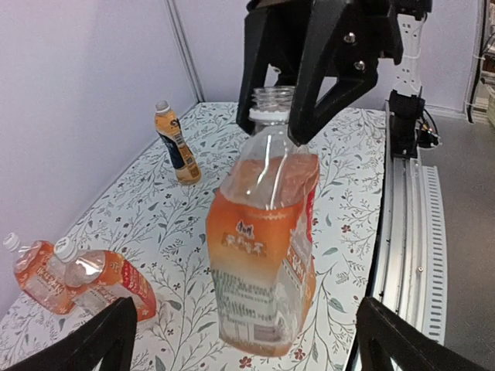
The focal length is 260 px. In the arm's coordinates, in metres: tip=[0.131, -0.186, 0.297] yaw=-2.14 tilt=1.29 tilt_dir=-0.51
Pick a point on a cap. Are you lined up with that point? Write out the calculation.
Cap: pixel (66, 250)
Where the gripper would land if lowered vertically: (269, 355)
Error right in the picture ≈ -0.251 m
Error up in the picture ≈ 0.111 m
Picture right, in the arm's axes = (cos(yaw), sin(yaw)) = (cos(-2.14), sin(-2.14)) = (-0.539, -0.842)
Picture up, in the arm's axes = (-sin(yaw), cos(yaw)) = (0.842, -0.539)
Move = error right × picture right + error up × picture up = -0.251 × (-0.539, -0.842) + 0.111 × (0.842, -0.539) = (0.229, 0.152) m
Goal = tip + move = (0.131, -0.186) + (0.229, 0.152) = (0.360, -0.034) m
Length of the move = √(0.229² + 0.152²) = 0.275 m
Lined up (within 0.02 m)? 0.275 ≥ 0.02, so no
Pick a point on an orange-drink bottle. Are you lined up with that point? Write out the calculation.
Orange-drink bottle: pixel (98, 277)
Where the gripper would land if lowered vertically: (269, 355)
Error right in the picture ≈ -0.228 m
Error up in the picture ≈ 0.102 m
Picture right, in the arm's axes = (cos(yaw), sin(yaw)) = (cos(-2.14), sin(-2.14)) = (-0.539, -0.842)
Picture up, in the arm's axes = (-sin(yaw), cos(yaw)) = (0.842, -0.539)
Move = error right × picture right + error up × picture up = -0.228 × (-0.539, -0.842) + 0.102 × (0.842, -0.539) = (0.209, 0.137) m
Goal = tip + move = (0.131, -0.186) + (0.209, 0.137) = (0.340, -0.049) m
Length of the move = √(0.209² + 0.137²) = 0.250 m
Lined up (within 0.02 m)? 0.250 ≥ 0.02, so no
